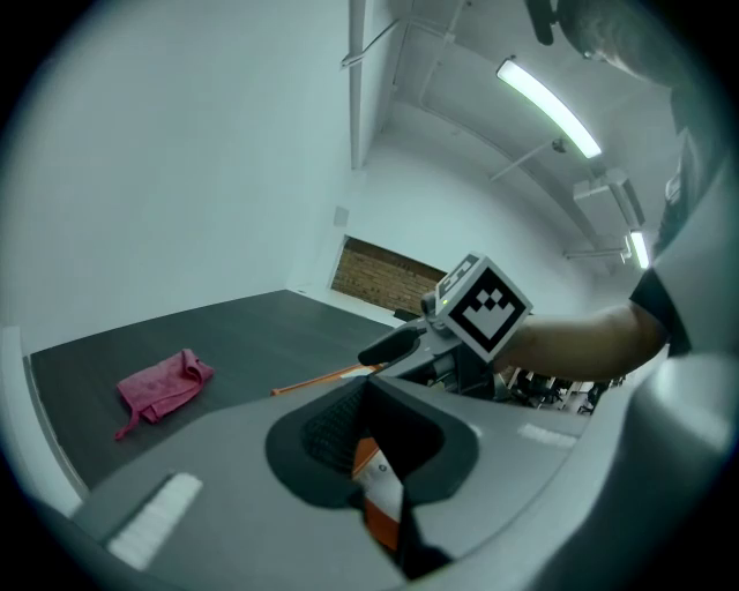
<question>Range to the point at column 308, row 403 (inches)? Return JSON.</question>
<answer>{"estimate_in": 2.6}</answer>
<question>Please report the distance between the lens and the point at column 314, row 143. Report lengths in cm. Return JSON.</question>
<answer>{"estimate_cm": 68.9}</answer>
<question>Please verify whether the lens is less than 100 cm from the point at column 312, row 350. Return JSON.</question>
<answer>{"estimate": true}</answer>
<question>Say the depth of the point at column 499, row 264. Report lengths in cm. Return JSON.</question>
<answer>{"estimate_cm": 186.4}</answer>
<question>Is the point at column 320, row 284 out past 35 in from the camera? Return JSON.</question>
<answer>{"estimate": true}</answer>
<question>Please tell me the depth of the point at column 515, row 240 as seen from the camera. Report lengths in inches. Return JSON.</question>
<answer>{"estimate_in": 72.3}</answer>
